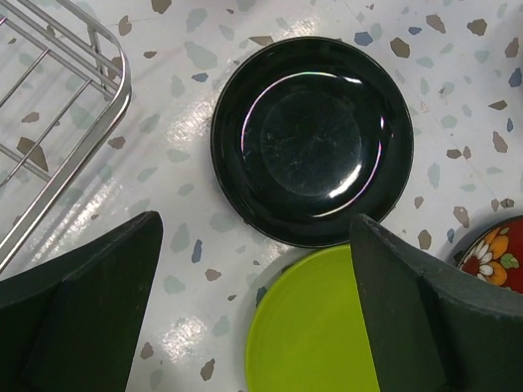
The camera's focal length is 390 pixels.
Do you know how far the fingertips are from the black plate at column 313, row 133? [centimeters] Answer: 15.3cm
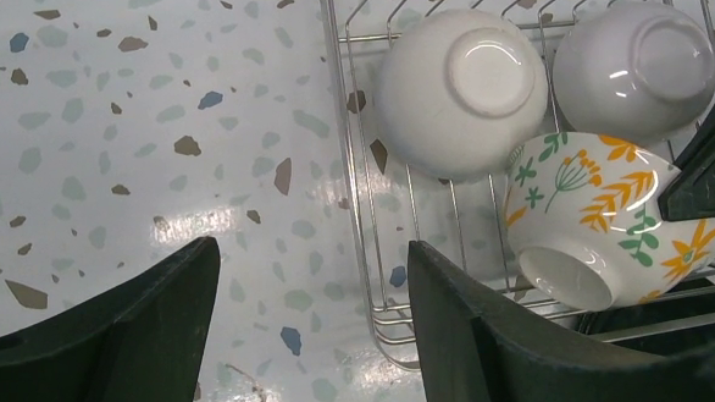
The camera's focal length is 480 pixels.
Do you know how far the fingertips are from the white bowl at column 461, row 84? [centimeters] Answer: 17.2cm
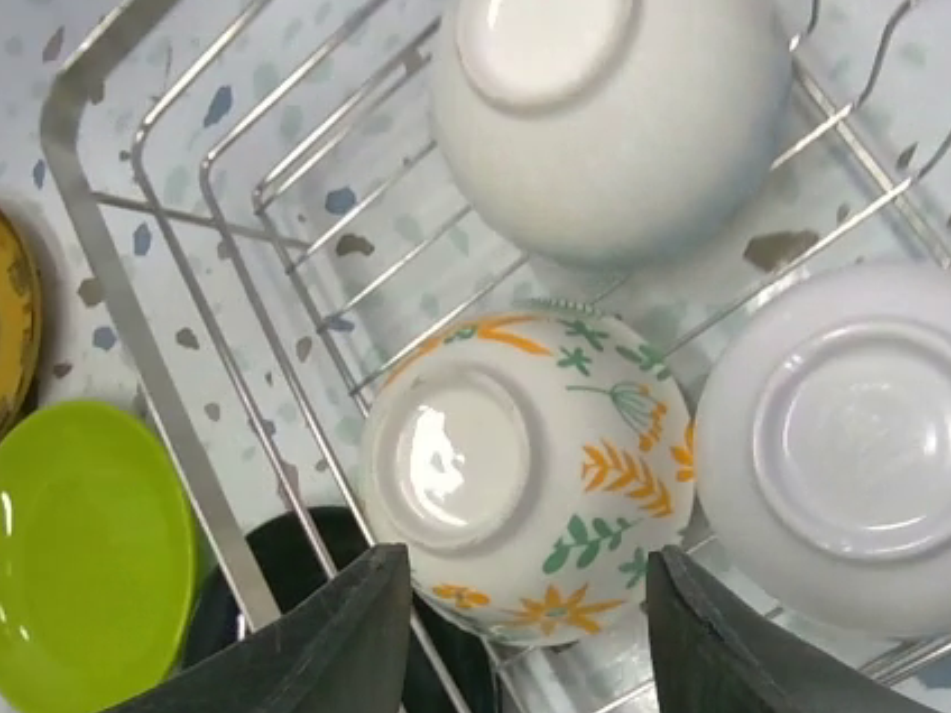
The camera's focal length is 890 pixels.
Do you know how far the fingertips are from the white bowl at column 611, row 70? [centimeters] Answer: 15.6cm
